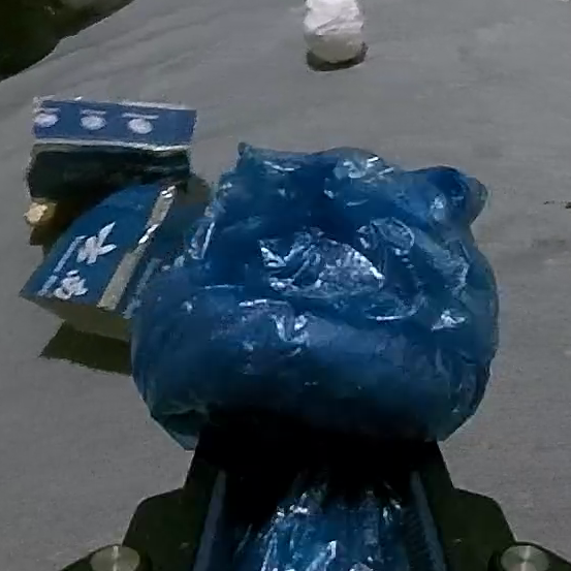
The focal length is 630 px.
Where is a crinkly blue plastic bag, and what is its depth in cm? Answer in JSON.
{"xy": [330, 292], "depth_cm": 9.8}
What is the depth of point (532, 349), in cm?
24.7
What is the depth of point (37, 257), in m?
0.342
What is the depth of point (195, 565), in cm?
8.0
